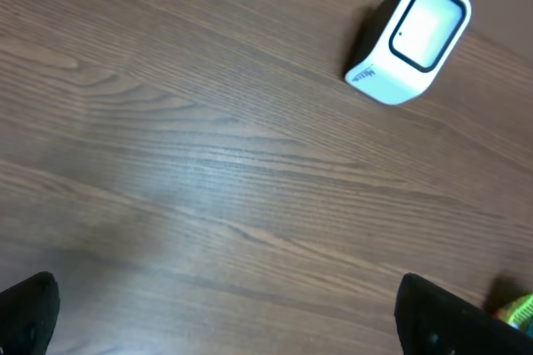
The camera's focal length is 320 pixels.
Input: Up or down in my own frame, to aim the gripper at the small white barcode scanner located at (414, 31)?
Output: Up.
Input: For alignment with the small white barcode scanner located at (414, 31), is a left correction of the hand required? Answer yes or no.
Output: No.
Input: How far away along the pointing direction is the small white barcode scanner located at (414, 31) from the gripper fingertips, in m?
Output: Roughly 0.333 metres.
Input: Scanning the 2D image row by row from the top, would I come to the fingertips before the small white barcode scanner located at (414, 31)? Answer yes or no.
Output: No.
